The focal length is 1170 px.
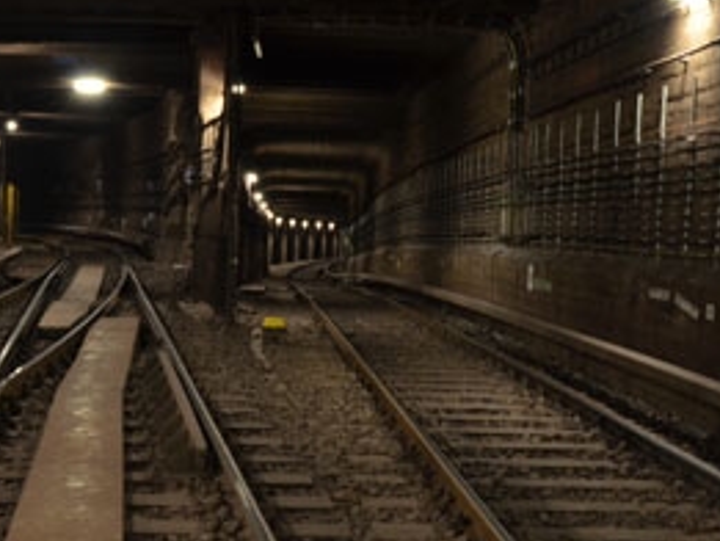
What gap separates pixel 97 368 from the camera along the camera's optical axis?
1169 cm

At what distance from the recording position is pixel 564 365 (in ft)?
47.4

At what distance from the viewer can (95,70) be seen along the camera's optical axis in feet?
98.5

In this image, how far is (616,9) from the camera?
14.6 m

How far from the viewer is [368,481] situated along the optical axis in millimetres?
7750

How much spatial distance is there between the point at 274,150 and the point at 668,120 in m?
30.1

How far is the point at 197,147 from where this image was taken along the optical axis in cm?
2067

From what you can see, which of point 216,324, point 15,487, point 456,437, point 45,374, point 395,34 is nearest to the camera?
point 15,487

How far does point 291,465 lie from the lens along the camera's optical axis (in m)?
8.11

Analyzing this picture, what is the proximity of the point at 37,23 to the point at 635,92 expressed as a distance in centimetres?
1367

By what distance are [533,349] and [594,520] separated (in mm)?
9065

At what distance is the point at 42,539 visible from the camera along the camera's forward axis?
576 centimetres

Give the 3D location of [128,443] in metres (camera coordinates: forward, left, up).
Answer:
(8.76, 1.75, -1.30)

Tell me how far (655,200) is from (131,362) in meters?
5.96

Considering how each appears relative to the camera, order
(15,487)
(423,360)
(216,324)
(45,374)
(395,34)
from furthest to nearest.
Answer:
(395,34), (216,324), (423,360), (45,374), (15,487)

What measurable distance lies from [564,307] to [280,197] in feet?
154

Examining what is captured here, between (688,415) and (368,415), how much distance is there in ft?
9.60

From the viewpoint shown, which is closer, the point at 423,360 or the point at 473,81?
the point at 423,360

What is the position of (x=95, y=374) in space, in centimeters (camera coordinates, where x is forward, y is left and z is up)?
(1133, 259, -101)

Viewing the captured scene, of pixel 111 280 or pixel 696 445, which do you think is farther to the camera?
pixel 111 280

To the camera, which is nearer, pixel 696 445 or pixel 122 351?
pixel 696 445

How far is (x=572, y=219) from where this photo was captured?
15.7m

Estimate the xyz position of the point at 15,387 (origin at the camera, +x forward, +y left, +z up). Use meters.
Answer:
(10.24, 3.06, -1.04)
